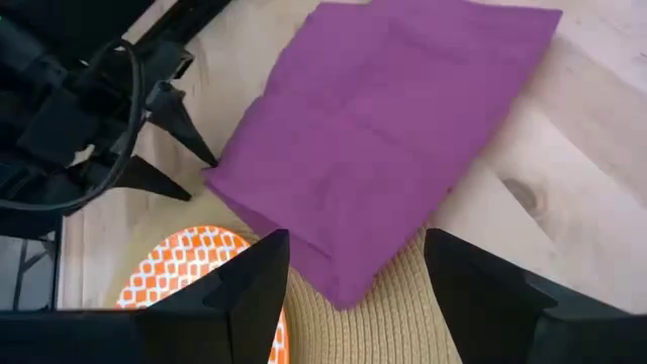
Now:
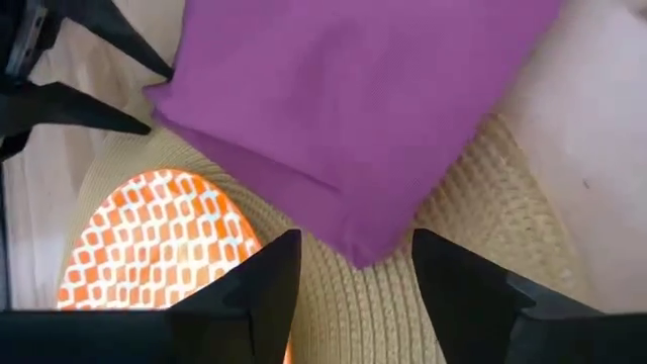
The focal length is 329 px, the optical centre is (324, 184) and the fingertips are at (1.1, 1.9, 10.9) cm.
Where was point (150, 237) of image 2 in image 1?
[192, 272]
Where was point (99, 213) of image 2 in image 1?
[157, 250]
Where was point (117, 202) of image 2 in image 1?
[172, 244]
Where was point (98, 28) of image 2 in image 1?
[176, 132]
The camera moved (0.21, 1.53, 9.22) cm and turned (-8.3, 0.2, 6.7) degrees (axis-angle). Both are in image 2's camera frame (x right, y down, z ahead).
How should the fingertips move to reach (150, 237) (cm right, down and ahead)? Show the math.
Same point in image 1: (192, 272)
Lens distortion: small
Corrected for the turn = (192, 272) rotated by (8.3, -0.2, -6.7) degrees = (203, 237)
Shift in x = 203 - 150 = 53 px
Pixels from centre = 203 - 324 = -121 px
Depth = (focal length * move right - pixels from centre * move ahead) / shift = (329 * 0.21 - (-121) * 9.22) / 53 = (69.09 - (-1115.62)) / 53 = 1184.71 / 53 = 22.4 cm
Right of the camera = (x - centre x) * depth / focal length = (150 - 324) * 22.4 / 329 = -11.8 cm
Down from the camera = (y - centre y) * depth / focal length = (237 - 184) * 22.4 / 329 = 3.6 cm
Offset = (right, down, depth) - fingertips = (-11.8, 3.6, 22.4) - (1.1, 1.9, 10.9) = (-12.9, 1.7, 11.5) cm
Between the fingers? no
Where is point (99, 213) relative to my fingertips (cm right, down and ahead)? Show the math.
Same point in image 1: (157, 250)
Lens distortion: small
Corrected for the turn = (157, 250) rotated by (8.3, -0.2, -6.7) degrees = (165, 220)
Shift in x = 165 - 99 = 66 px
Pixels from centre = 165 - 324 = -159 px
Depth = (focal length * move right - pixels from centre * move ahead) / shift = (329 * 0.21 - (-159) * 9.22) / 66 = (69.09 - (-1465.98)) / 66 = 1535.07 / 66 = 23.3 cm
Right of the camera ≈ -16.1 cm
Down from the camera ≈ 2.1 cm
Offset = (right, down, depth) - fingertips = (-16.1, 2.1, 23.3) - (1.1, 1.9, 10.9) = (-17.2, 0.2, 12.4) cm
Between the fingers? no
